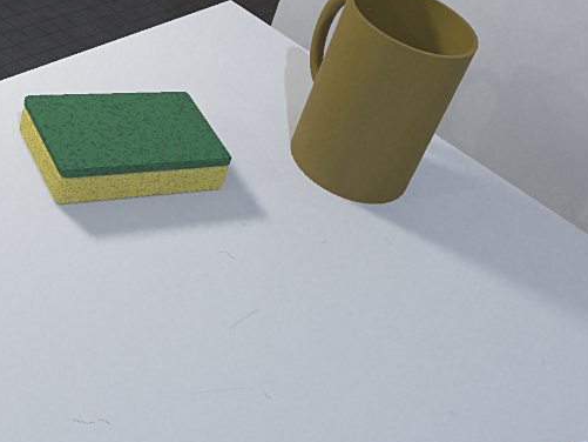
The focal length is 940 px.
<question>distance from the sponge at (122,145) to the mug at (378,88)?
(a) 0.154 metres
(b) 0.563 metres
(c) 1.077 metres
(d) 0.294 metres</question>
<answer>a</answer>
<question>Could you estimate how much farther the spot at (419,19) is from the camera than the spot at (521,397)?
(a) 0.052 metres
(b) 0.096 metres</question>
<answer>b</answer>
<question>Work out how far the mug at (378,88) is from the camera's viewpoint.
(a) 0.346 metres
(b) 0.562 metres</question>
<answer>b</answer>
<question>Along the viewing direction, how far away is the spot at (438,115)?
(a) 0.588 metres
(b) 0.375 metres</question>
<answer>a</answer>
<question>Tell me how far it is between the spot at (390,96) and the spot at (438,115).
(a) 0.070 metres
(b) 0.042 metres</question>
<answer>b</answer>
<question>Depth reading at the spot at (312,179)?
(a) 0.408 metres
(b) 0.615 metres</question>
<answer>b</answer>
